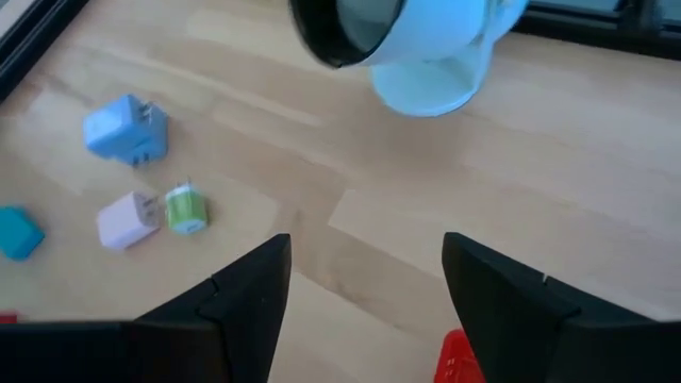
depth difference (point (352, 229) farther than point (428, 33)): 0.090 m
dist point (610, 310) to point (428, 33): 0.183 m
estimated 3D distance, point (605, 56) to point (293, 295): 0.334 m
